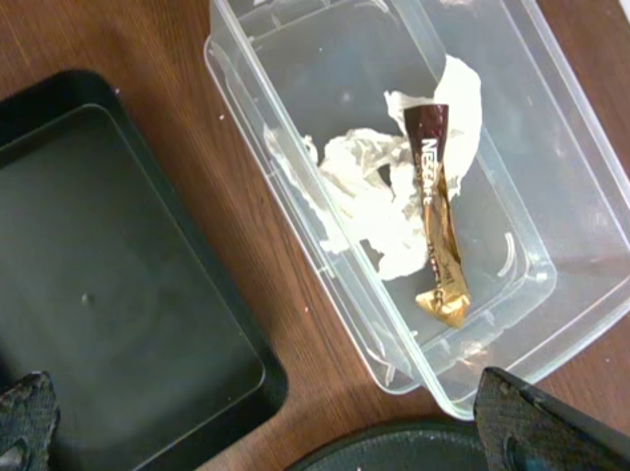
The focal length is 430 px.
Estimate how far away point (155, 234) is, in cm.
32.4
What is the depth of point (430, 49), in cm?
36.8
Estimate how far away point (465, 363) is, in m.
0.35
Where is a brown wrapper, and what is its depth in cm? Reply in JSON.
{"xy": [445, 301], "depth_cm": 33.7}
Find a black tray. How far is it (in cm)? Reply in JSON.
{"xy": [31, 257], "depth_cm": 30.9}
